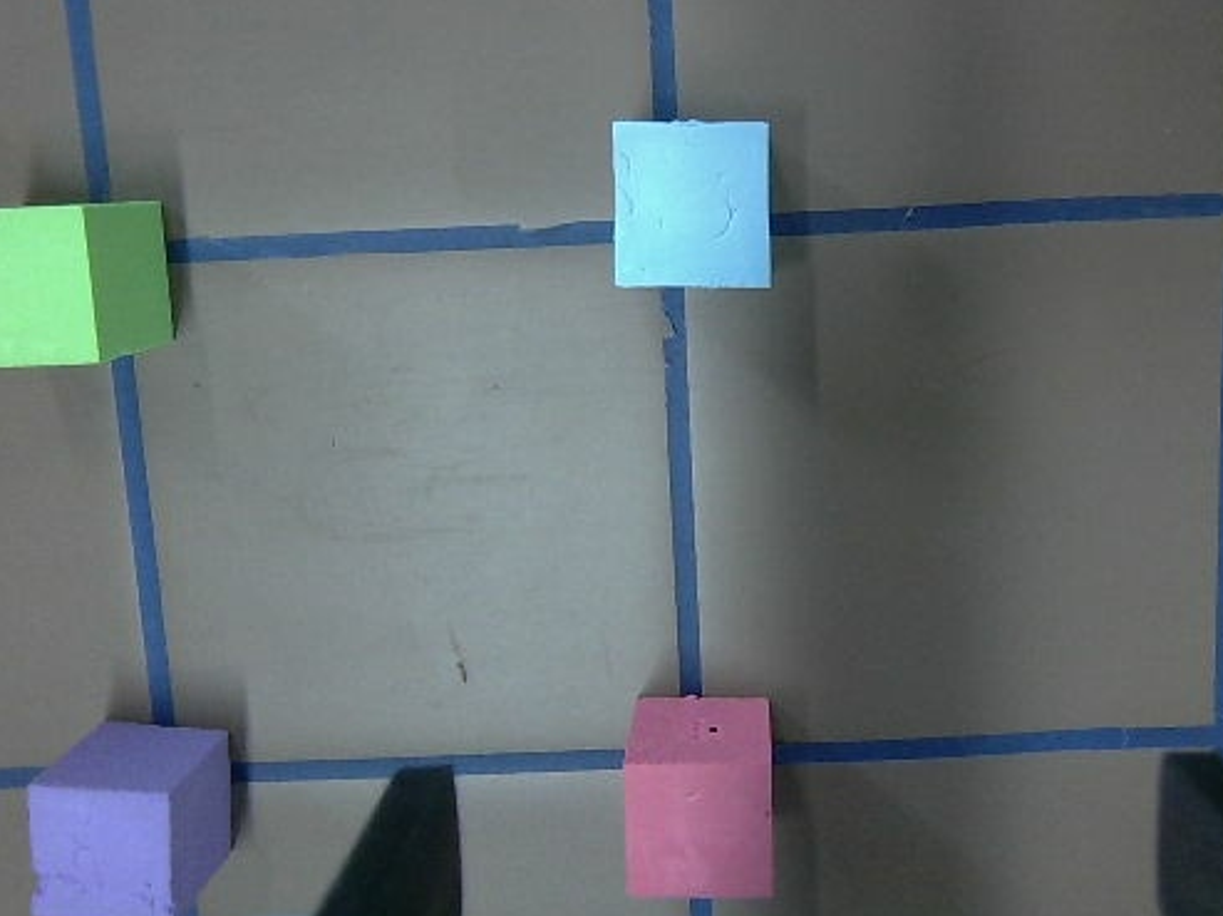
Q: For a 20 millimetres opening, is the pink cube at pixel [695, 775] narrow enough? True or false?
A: false
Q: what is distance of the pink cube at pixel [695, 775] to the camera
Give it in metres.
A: 0.475 metres
